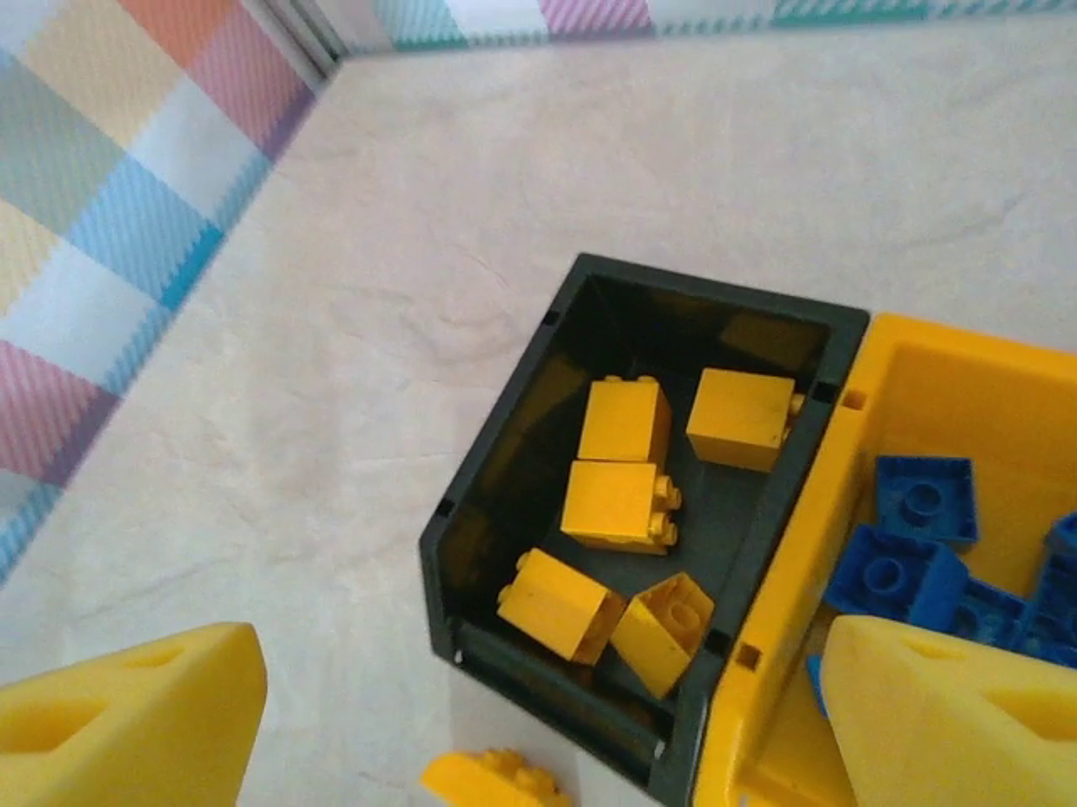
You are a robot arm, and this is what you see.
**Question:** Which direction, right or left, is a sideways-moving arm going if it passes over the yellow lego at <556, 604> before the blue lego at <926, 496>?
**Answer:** right

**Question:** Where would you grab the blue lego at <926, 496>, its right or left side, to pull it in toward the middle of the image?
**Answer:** left

